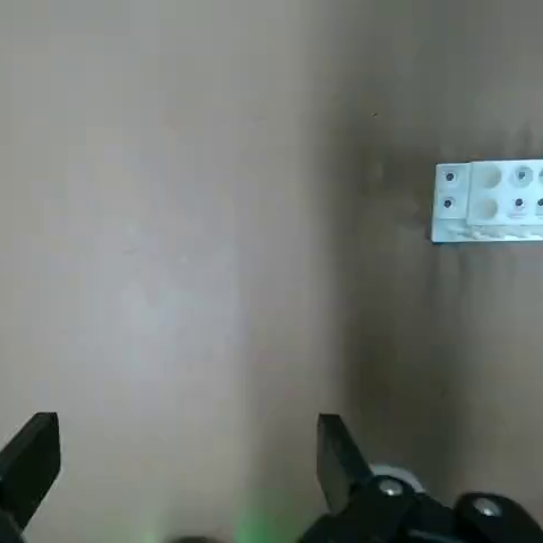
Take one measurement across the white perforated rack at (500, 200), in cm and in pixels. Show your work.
Real span: about 9.6 cm
Opposite edges: (502, 161), (503, 240)
Span in pixels = sqrt((503 - 502)^2 + (240 - 161)^2) = 79 px
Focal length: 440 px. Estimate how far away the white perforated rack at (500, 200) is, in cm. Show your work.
Distance = focal length * real span / span in pixels = 440 * 9.6 / 79 = 53.5 cm
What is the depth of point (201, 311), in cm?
62.0
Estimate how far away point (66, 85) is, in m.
0.565
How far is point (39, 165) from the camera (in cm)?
59.1
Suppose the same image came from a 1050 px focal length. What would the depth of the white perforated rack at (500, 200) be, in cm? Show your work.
Distance = focal length * real span / span in pixels = 1050 * 9.6 / 79 = 127.6 cm
